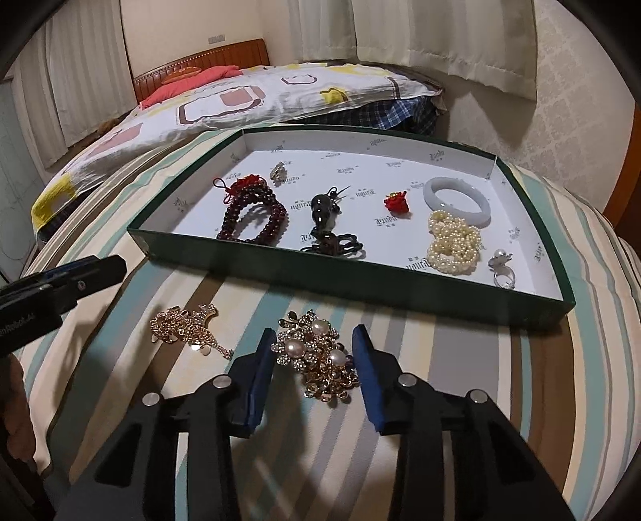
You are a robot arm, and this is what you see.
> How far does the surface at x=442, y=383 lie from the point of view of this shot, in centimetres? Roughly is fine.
11 centimetres
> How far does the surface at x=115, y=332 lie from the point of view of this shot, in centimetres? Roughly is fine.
14 centimetres
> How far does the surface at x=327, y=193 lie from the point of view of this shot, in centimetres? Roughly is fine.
20 centimetres
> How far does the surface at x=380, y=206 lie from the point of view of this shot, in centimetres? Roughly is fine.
20 centimetres
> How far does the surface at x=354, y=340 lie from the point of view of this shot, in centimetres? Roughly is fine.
11 centimetres
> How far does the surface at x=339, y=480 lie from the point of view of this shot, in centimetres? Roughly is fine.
8 centimetres
